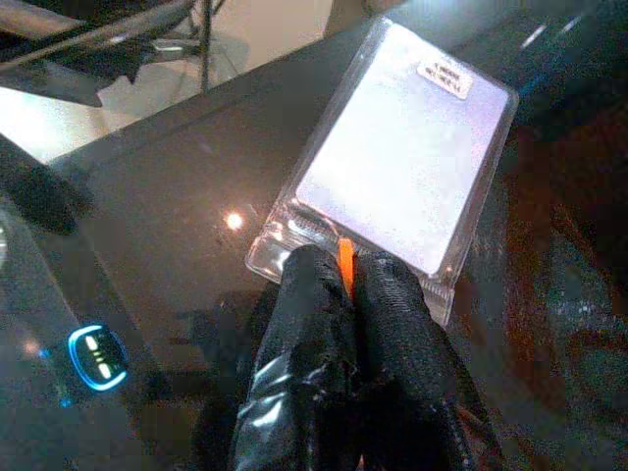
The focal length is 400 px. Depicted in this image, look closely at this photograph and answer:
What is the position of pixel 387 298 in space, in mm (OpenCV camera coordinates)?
(14, 12, 72)

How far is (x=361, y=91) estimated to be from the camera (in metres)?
0.147

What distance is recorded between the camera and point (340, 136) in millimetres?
132

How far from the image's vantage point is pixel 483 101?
0.161 meters

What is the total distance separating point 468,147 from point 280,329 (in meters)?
0.119

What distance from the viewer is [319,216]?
0.401 feet

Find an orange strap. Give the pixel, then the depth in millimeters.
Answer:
[344,266], 90 millimeters

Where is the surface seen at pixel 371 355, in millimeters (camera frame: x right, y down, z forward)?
(10, 20, 64)

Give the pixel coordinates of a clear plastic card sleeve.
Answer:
(402, 171)

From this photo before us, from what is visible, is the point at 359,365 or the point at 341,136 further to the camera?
the point at 341,136

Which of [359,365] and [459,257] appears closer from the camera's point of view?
[359,365]

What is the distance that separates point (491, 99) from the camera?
0.533ft

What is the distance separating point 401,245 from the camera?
0.131m

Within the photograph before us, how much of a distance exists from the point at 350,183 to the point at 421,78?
0.061 meters

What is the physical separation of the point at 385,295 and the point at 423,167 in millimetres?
81

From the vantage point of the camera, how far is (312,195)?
121mm

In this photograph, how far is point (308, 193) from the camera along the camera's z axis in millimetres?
121
